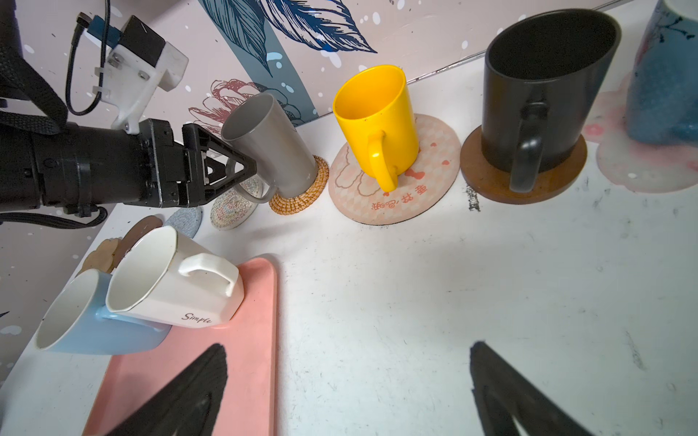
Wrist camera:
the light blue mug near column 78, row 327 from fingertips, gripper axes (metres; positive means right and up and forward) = -0.28, -0.12, 0.12
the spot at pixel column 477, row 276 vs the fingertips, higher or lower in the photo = higher
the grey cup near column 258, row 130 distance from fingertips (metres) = 0.25
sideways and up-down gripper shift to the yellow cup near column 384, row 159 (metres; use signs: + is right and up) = 0.04, 0.03
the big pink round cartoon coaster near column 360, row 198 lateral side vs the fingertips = right
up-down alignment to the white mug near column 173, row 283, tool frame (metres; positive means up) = -0.07
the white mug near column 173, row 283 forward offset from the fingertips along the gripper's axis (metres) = 0.11
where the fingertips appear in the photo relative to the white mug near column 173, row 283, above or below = below
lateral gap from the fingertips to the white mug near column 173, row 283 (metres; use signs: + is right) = -0.16
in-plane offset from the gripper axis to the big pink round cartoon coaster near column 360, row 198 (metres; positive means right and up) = 0.02, -0.04
